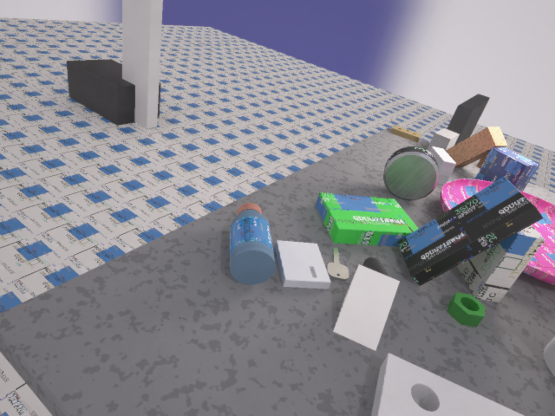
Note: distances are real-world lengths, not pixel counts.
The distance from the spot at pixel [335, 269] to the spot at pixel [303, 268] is 1.7 inches.
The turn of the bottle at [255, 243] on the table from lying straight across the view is 84°.
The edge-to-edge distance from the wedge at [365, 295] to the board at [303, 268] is 0.8 inches.
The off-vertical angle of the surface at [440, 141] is 0°.
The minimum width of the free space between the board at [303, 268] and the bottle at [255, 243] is 0.5 inches.
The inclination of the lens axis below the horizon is 31°.
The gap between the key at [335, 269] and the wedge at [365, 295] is 0.9 inches.
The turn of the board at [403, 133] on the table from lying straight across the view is 26°.
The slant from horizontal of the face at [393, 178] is 90°.
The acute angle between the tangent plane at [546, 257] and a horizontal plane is 0°.
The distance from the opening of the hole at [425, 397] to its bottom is 0.7 inches.
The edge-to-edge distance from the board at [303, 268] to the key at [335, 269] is 0.2 inches.
